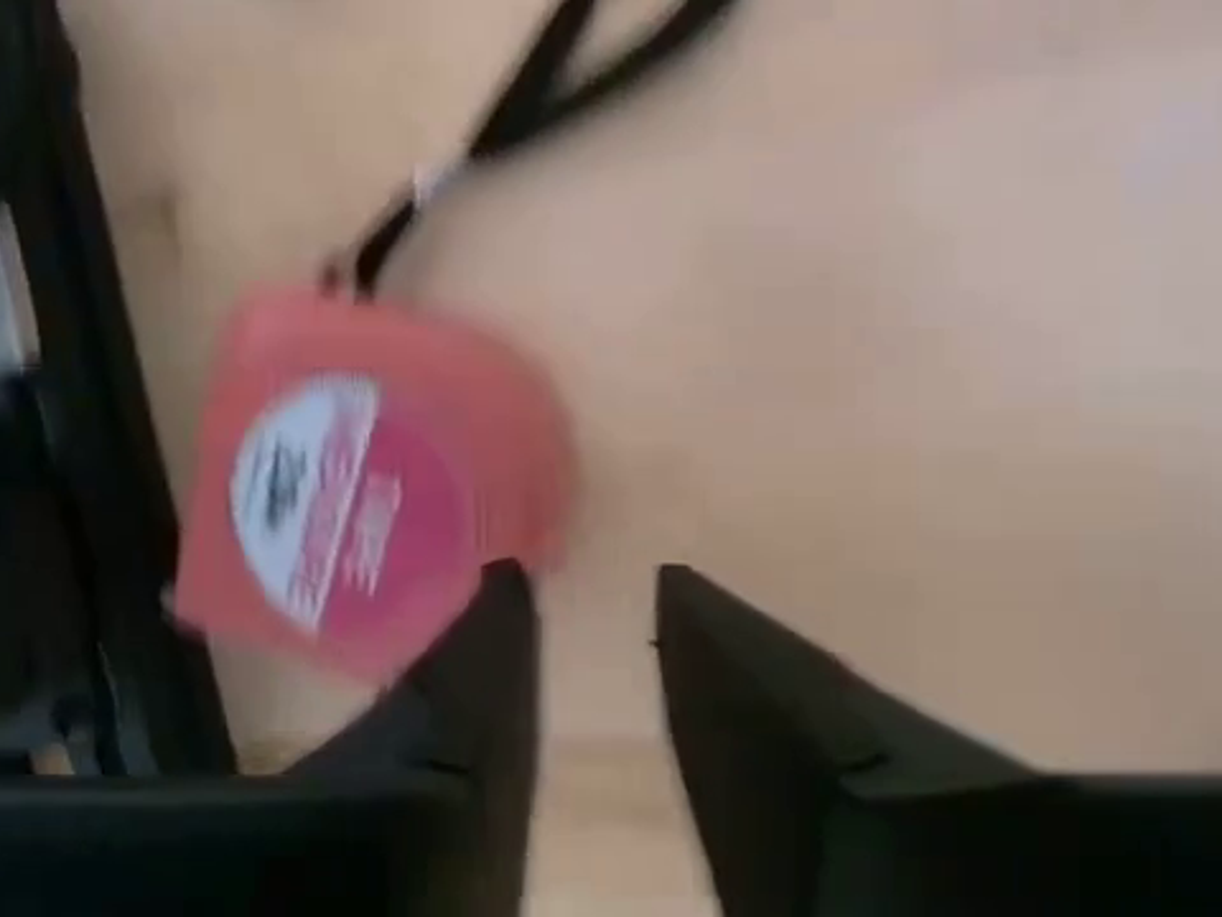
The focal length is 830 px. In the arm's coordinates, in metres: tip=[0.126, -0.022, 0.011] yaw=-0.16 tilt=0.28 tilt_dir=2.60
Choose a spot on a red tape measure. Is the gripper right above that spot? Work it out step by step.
Red tape measure: at (362, 497)
Spot straight below the gripper: (622, 541)
Offset right in the image ~ -0.034 m
Offset up in the image ~ 0.013 m
Image right, in the arm's axes = (cos(yaw), sin(yaw)) = (cos(-0.16), sin(-0.16)) = (0.987, -0.159)
Image up, in the arm's axes = (-sin(yaw), cos(yaw)) = (0.159, 0.987)
Move = offset right * image right + offset up * image up = -0.034 * (0.987, -0.159) + 0.013 * (0.159, 0.987) = (-0.031, 0.018) m
New position = tip + move = (0.126, -0.022) + (-0.031, 0.018) = (0.095, -0.004) m
Length of the move = sqrt((-0.031)**2 + 0.018**2) = 0.036 m
Lined up (within 0.02 m)? 0.036 >= 0.02, so no
